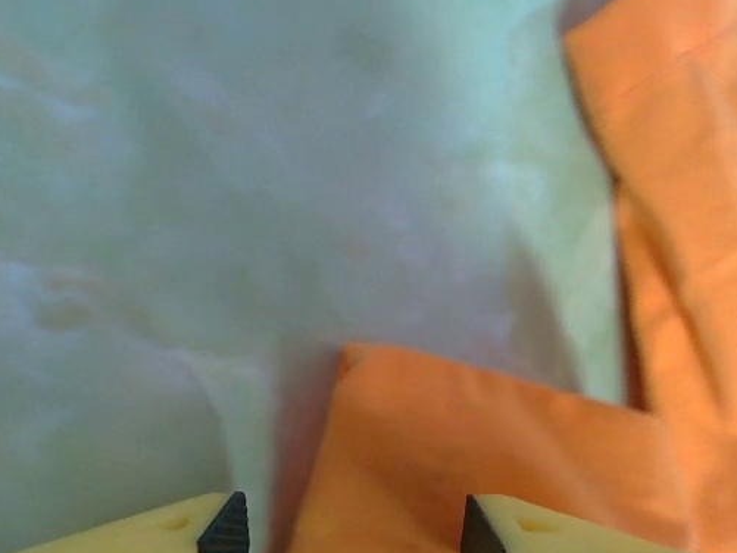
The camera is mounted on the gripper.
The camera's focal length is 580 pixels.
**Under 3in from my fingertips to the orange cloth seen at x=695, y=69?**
No.

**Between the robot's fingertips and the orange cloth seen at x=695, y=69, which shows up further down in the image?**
The robot's fingertips.

